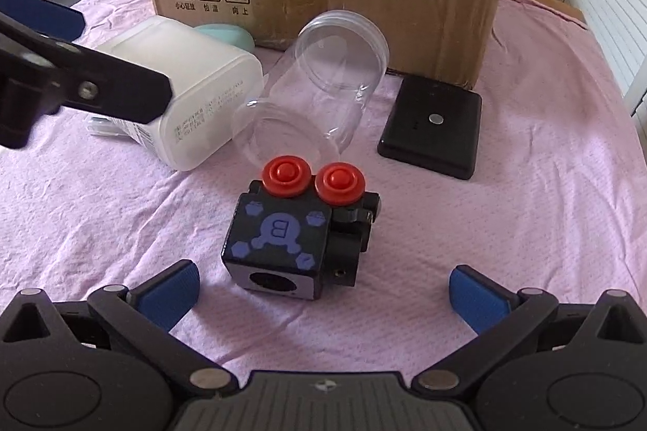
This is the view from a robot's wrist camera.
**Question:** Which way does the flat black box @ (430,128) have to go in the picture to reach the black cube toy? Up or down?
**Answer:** down

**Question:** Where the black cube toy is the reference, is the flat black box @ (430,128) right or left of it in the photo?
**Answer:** right

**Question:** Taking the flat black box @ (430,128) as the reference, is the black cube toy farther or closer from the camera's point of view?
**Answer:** closer

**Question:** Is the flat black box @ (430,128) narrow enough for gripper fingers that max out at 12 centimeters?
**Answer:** yes

